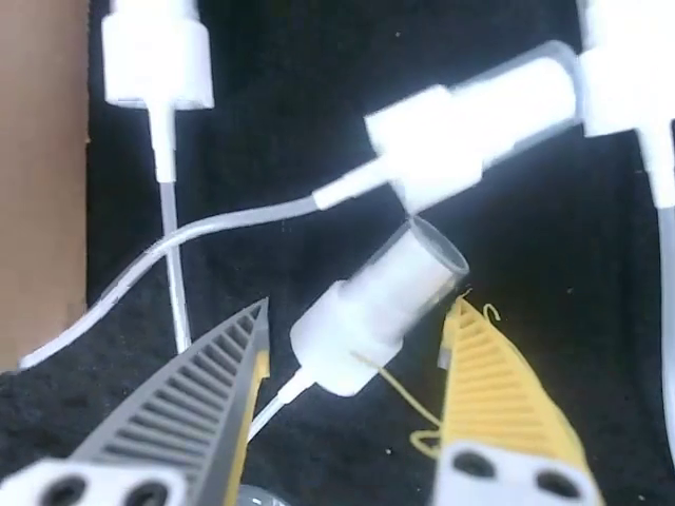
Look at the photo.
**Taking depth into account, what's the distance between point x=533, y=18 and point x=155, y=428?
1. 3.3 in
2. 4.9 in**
2

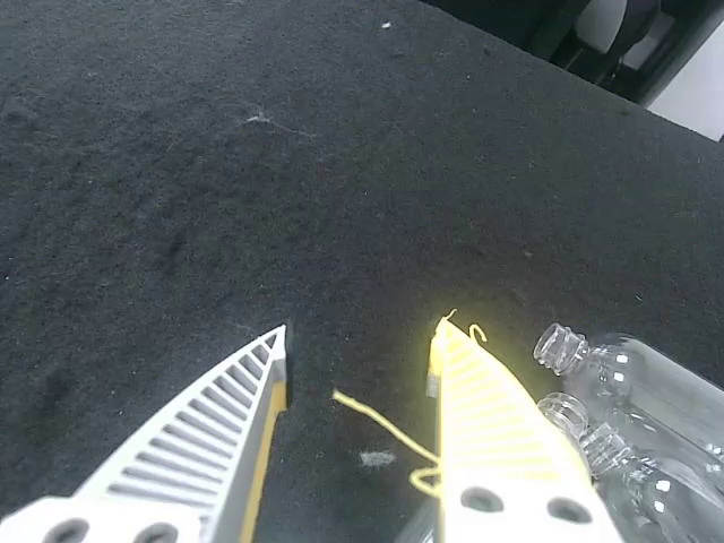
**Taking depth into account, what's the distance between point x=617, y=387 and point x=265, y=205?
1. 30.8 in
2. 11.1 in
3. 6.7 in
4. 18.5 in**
3

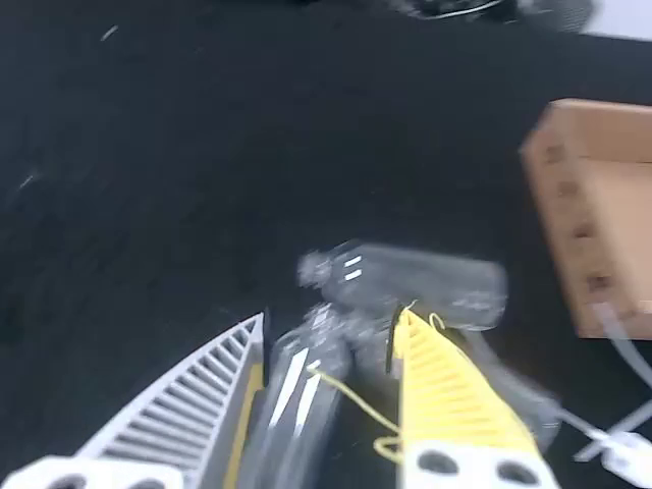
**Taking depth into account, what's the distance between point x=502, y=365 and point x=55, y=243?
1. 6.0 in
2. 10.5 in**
2

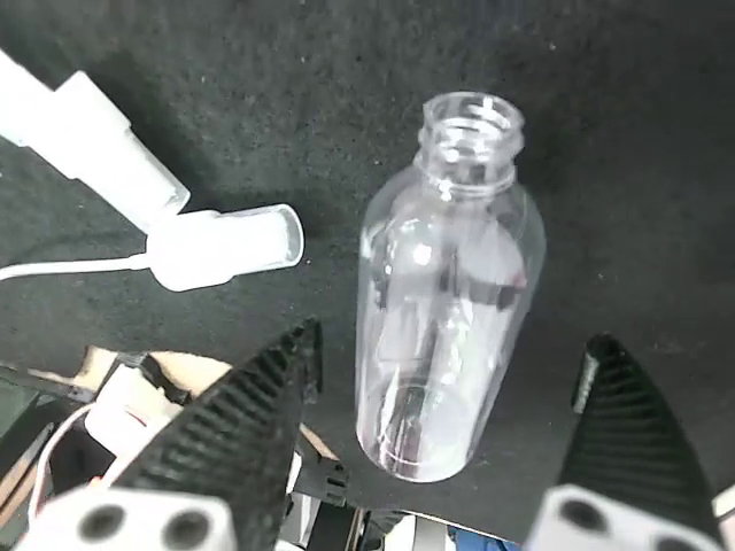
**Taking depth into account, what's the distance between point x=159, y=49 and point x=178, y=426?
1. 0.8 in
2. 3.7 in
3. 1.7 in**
2

